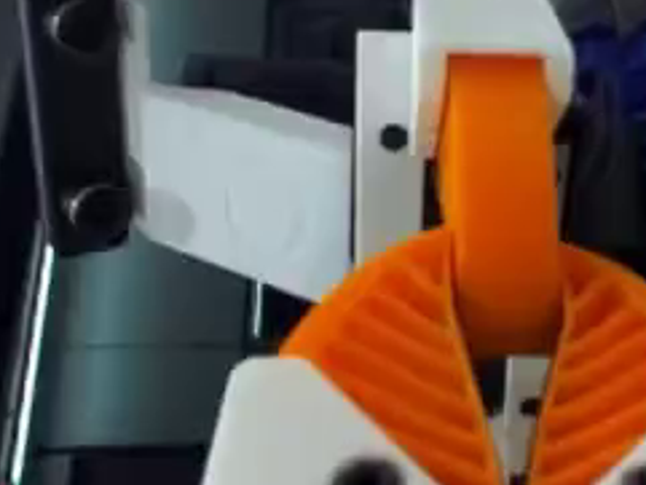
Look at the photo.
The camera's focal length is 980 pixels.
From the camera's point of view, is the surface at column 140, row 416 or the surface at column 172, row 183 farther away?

the surface at column 140, row 416

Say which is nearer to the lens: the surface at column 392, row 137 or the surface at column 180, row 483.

the surface at column 392, row 137

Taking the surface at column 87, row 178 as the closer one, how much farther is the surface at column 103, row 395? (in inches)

~123.0in

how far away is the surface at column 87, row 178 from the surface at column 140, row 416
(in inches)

~125.8in

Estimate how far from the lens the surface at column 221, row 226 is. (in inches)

~13.2in

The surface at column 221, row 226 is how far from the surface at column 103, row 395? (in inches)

~127.8in

